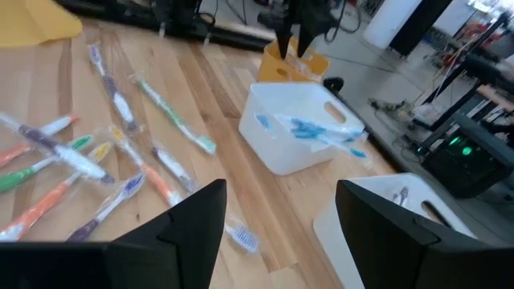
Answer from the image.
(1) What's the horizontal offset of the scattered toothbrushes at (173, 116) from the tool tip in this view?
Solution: Just about 13.8 centimeters to the left.
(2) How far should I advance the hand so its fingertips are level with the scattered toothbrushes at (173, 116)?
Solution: Still 29.1 centimeters.
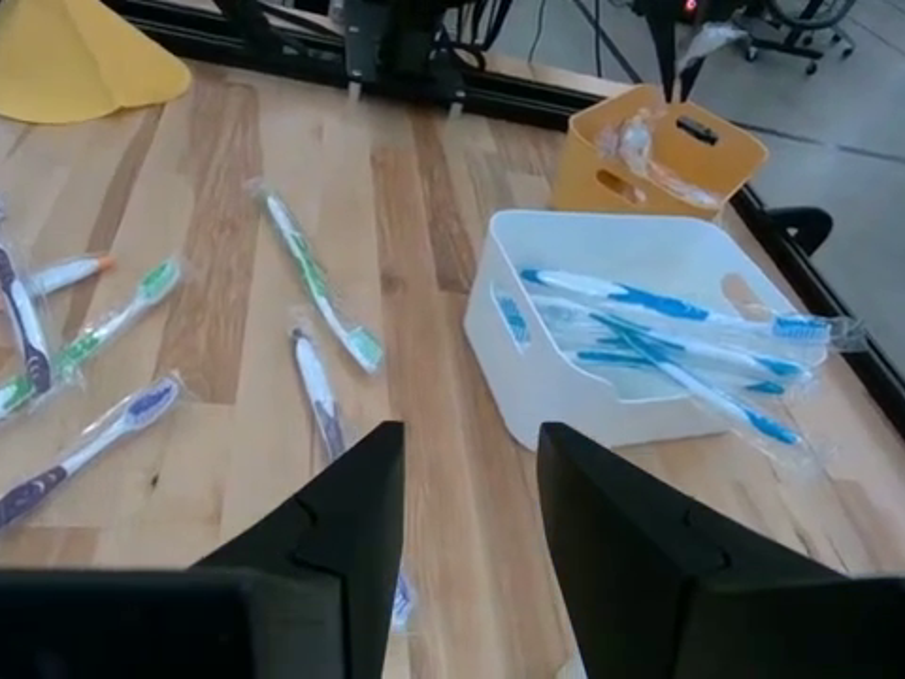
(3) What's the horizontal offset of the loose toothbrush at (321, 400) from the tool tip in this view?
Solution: Just about 6.3 centimeters to the left.
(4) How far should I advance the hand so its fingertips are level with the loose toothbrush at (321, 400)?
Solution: Still 21.5 centimeters.
